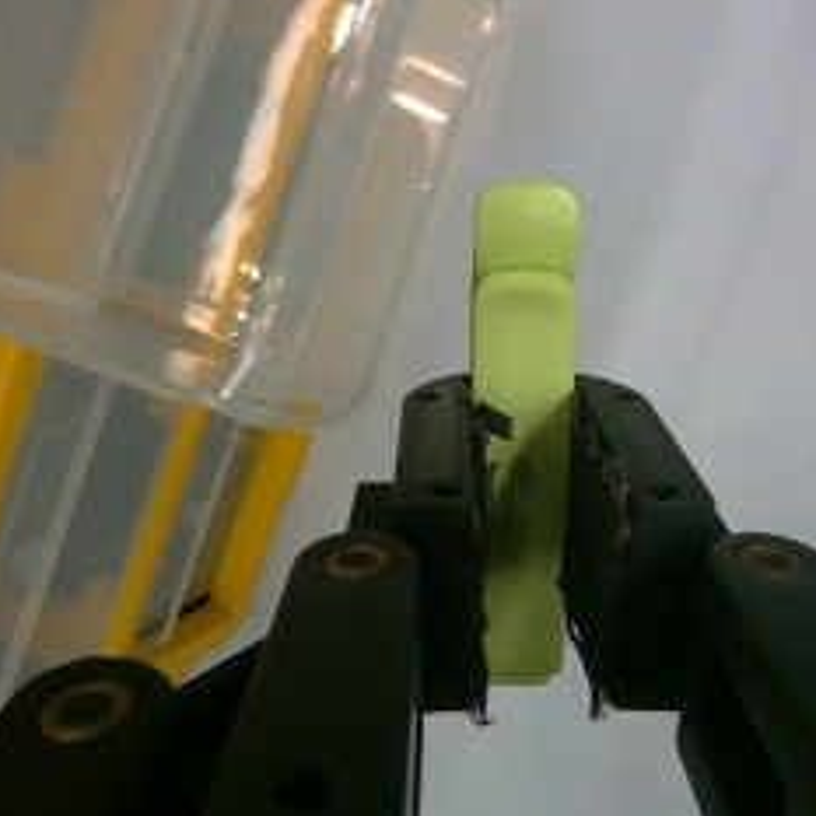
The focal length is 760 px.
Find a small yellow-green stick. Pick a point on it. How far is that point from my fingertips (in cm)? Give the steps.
Where the fingertips would meet: at (513, 467), depth ≈ 11.4 cm
Small yellow-green stick: at (527, 225), depth ≈ 8.0 cm
Ahead = object depth - fingertip depth = 8.0 - 11.4 = -3.4 cm
Right of the fingertips ≈ -0.1 cm
Down from the fingertips ≈ -2.8 cm
Total distance = √(ahead² + right² + down²) = √((-3.4)² + (-0.1)² + (-2.8)²) = 4.4 cm
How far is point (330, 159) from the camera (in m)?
0.299
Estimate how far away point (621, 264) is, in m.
0.364
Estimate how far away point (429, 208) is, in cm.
37.6
